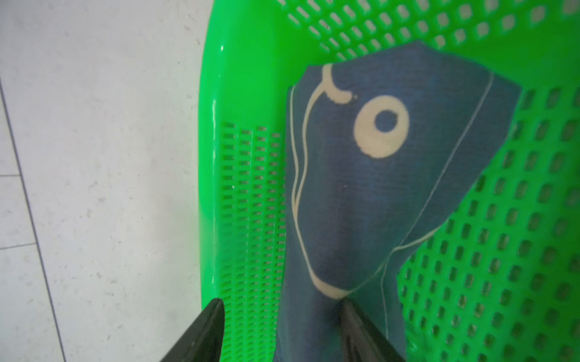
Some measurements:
### How big is the sideways gap from the hand to the cloth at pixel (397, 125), and which way?
1.3 in right

### Estimate the distance from the camera to the cloth.
approximately 2.4 in

### Up or down relative to the camera picture to get the arm pointing at the cloth?
up

